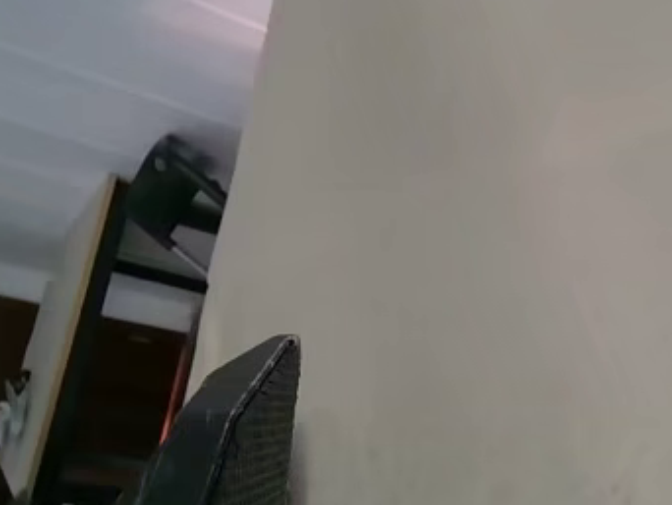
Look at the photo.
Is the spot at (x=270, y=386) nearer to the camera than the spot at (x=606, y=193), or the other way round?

The spot at (x=270, y=386).

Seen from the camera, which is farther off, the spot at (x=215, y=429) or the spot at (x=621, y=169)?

The spot at (x=621, y=169).

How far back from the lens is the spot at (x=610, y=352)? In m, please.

0.247 metres.

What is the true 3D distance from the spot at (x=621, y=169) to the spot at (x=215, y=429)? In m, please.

0.220 metres.

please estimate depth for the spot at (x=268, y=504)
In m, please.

0.092 metres.

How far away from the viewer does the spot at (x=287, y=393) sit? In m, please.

0.105 metres.

